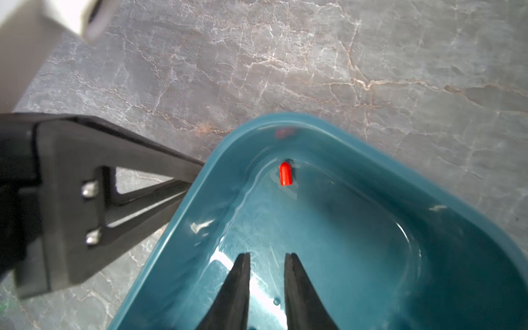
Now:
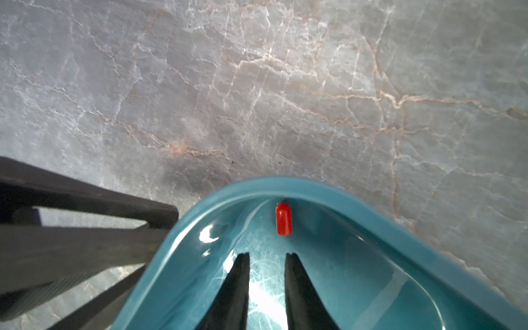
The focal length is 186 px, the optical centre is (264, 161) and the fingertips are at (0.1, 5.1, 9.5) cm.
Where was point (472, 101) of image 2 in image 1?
[420, 82]
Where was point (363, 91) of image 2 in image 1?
[342, 79]
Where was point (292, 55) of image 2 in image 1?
[289, 57]
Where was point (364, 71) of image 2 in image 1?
[342, 65]
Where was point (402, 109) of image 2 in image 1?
[370, 90]
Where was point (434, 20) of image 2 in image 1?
[389, 28]
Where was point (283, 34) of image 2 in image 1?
[283, 42]
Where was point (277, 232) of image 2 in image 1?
[281, 185]
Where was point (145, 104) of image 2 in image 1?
[179, 97]
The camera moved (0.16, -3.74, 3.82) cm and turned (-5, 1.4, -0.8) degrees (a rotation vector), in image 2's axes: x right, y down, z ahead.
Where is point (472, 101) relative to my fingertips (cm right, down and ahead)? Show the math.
Match in image 1: (420, 82)
Lens distortion: small
Without the rotation = (420, 82) rotated by (5, -1.4, 0.8) degrees = (420, 66)
Disparity in x = 420 − 472 = -52 px
Pixels from centre = 420 − 264 = 156 px
Depth = (focal length × move right − pixels from centre × move ahead) / disparity = (186 × 0.16 − 156 × 3.82) / (-52) = (29.76 − 595.92) / (-52) = -566.16 / (-52) = 10.9 cm
Right of the camera ≈ 12.3 cm
Down from the camera ≈ -3.3 cm
Offset = (right, down, depth) − fingertips = (12.3, -3.3, 10.9) − (0.1, 5.1, 9.5) = (12.2, -8.4, 1.4) cm
Between the fingers? no
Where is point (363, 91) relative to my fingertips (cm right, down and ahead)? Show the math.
Match in image 1: (342, 79)
Lens distortion: small, but non-square pixels can throw off triangulation
Estimated depth ≈ 11.6 cm
Right of the camera ≈ 6.2 cm
Down from the camera ≈ -4.1 cm
Offset = (right, down, depth) − fingertips = (6.2, -4.1, 11.6) − (0.1, 5.1, 9.5) = (6.1, -9.2, 2.1) cm
Between the fingers? no
